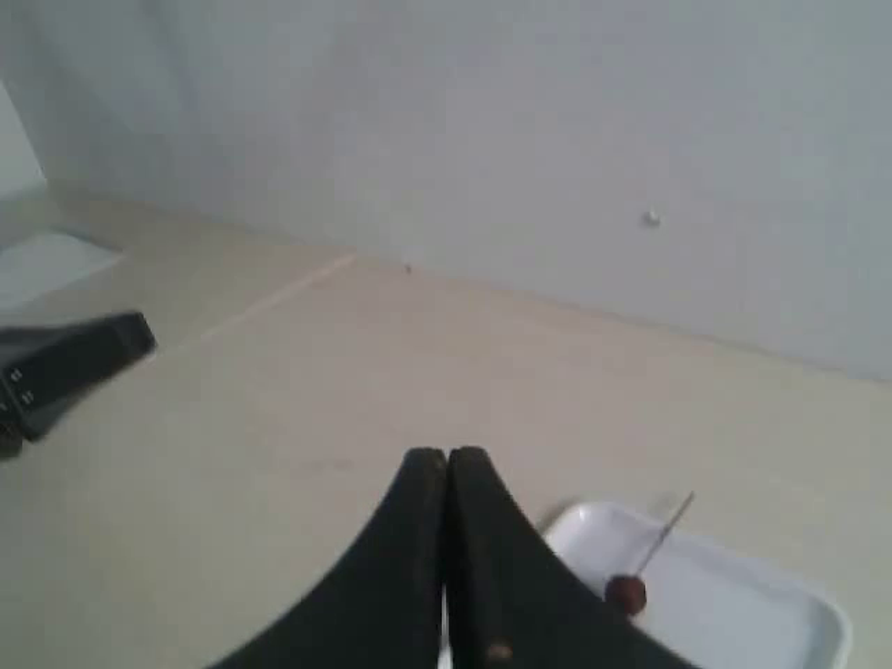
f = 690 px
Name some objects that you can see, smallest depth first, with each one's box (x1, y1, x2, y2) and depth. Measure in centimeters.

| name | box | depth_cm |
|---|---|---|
| white plastic tray | [545, 503, 852, 669] | 43.2 |
| dark red ball on stick | [605, 574, 647, 617] | 43.4 |

